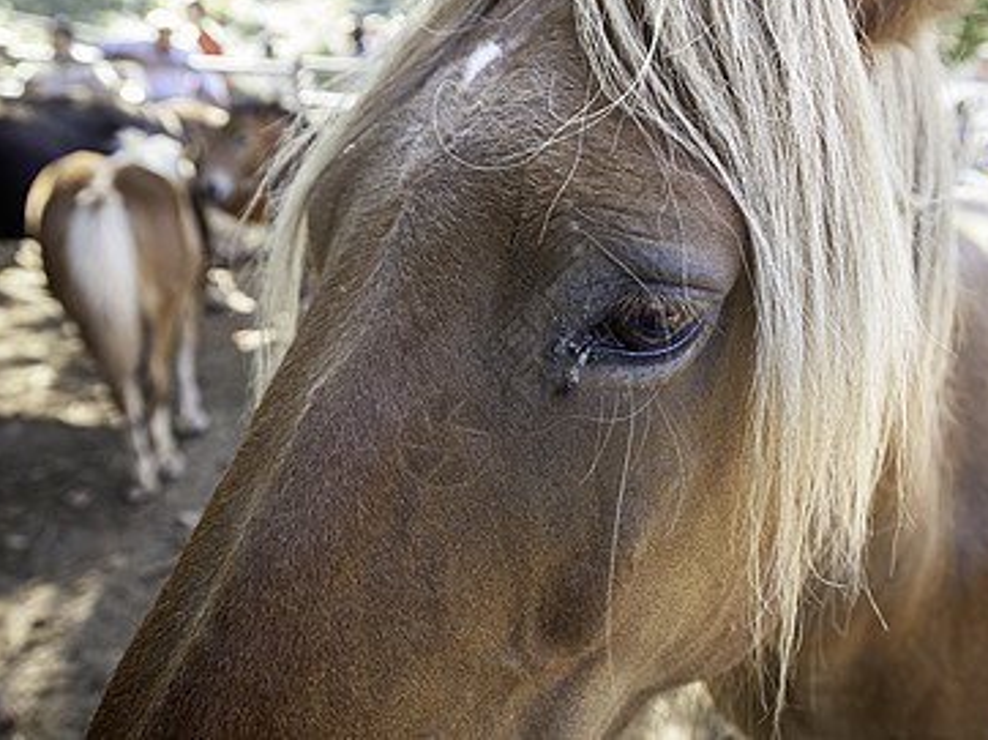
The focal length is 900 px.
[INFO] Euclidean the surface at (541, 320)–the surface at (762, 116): 32.2 cm
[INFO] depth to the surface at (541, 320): 90.0 cm
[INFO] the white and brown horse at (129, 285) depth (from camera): 303.9 cm
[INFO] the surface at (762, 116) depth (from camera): 94.8 cm
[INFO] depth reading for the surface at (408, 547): 88.2 cm
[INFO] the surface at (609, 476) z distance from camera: 93.2 cm
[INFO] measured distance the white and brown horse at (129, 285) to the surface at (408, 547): 254.6 cm
